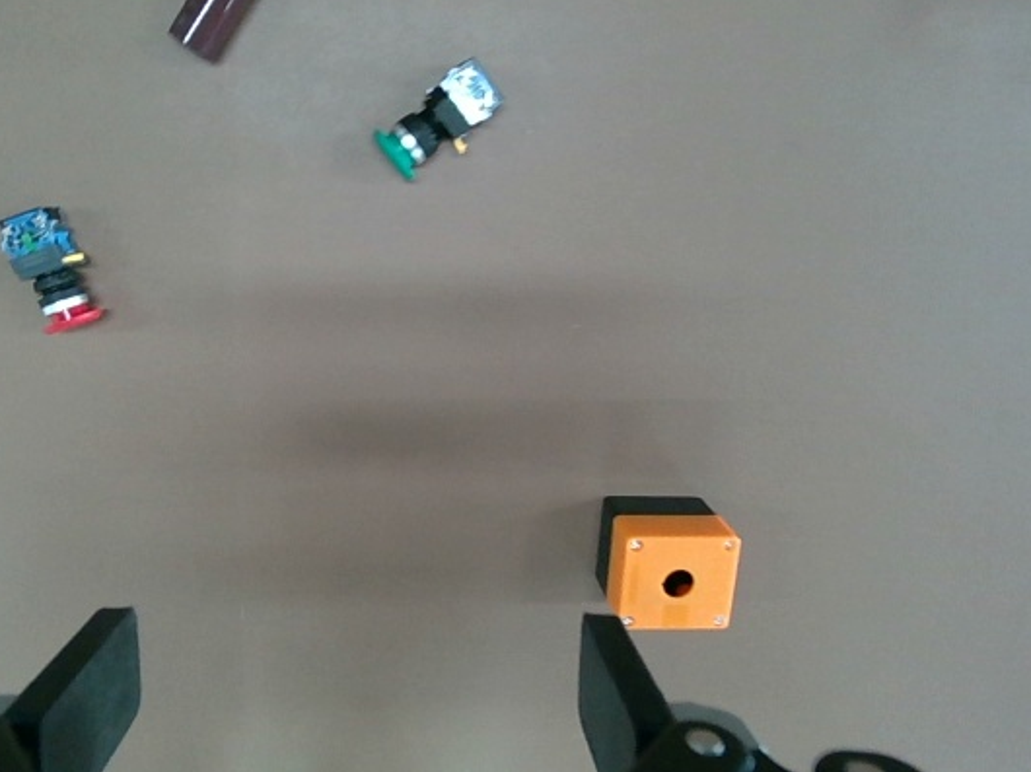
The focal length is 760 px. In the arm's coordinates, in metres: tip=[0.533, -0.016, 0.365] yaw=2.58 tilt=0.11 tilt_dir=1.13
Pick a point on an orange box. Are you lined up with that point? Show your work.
Orange box: pixel (672, 564)
Spot straight below the gripper: (386, 324)
Offset right in the image ≈ 0.189 m
Offset up in the image ≈ -0.158 m
Image right, in the arm's axes = (cos(yaw), sin(yaw)) = (cos(2.58), sin(2.58)) = (-0.846, 0.533)
Image up, in the arm's axes = (-sin(yaw), cos(yaw)) = (-0.533, -0.846)
Move = offset right · image right + offset up · image up = 0.189 · (-0.846, 0.533) + (-0.158) · (-0.533, -0.846) = (-0.076, 0.234) m
Goal = tip + move = (0.533, -0.016) + (-0.076, 0.234) = (0.457, 0.218) m
Distance to move = √((-0.076)² + 0.234²) = 0.246 m
Lined up (within 0.02 m)? 0.246 ≥ 0.02, so no
